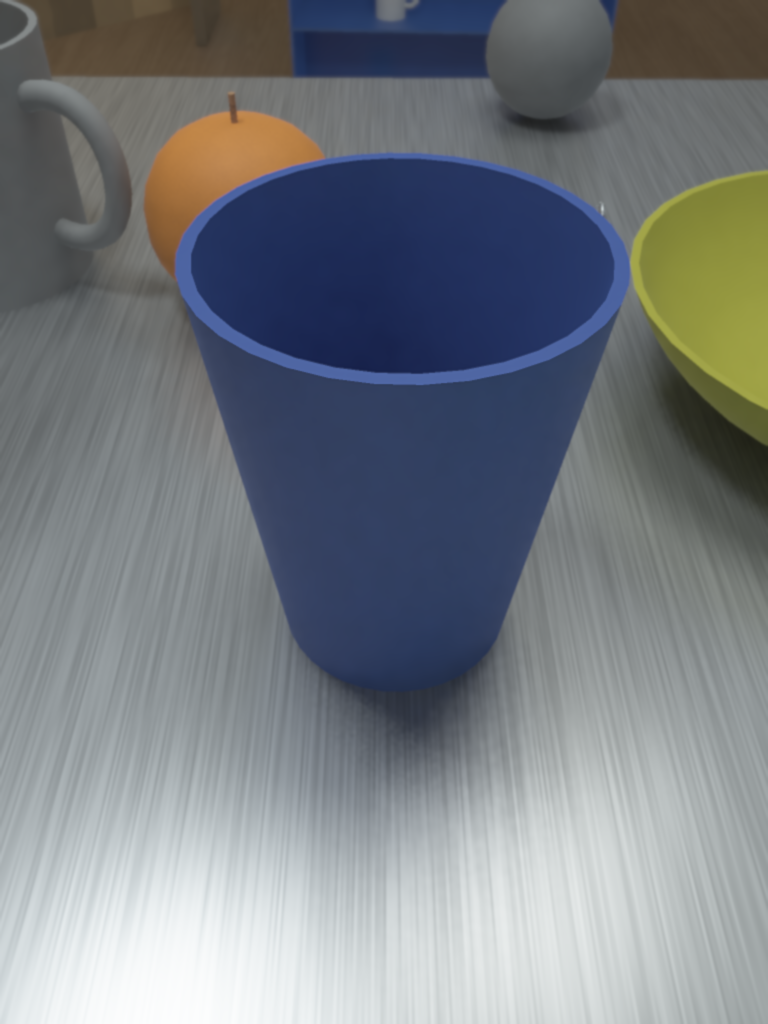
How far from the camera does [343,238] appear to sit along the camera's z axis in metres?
0.22

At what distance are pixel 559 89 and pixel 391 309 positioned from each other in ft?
0.98

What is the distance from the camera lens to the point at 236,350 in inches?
6.15

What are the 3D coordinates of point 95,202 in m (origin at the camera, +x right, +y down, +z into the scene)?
(-0.138, -0.148, 0.428)

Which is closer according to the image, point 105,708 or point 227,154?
point 105,708

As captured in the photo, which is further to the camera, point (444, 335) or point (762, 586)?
point (762, 586)

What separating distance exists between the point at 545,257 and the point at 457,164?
3.0 centimetres

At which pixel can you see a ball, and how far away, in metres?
[548,54], 0.453 metres

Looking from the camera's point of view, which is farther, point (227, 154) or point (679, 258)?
point (679, 258)

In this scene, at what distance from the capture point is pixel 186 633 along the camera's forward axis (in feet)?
0.81

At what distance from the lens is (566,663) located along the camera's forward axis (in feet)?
0.79

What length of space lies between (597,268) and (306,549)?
0.09 meters

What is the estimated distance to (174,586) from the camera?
0.853 ft

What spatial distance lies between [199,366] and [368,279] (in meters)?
0.13

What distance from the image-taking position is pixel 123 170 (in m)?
0.33

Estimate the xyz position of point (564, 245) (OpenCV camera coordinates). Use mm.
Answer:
(40, -59, 198)

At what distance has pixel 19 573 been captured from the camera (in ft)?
0.86

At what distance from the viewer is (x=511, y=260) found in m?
0.21
